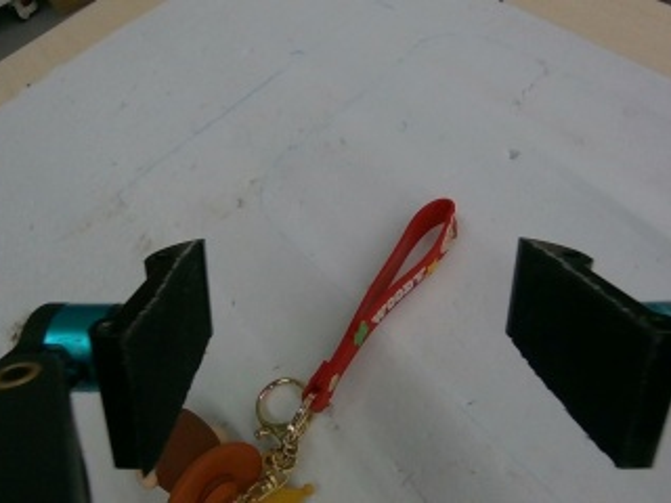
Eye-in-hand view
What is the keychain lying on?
A white surface

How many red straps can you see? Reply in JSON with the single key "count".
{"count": 1}

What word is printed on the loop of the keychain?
WOODY

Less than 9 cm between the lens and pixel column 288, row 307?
No

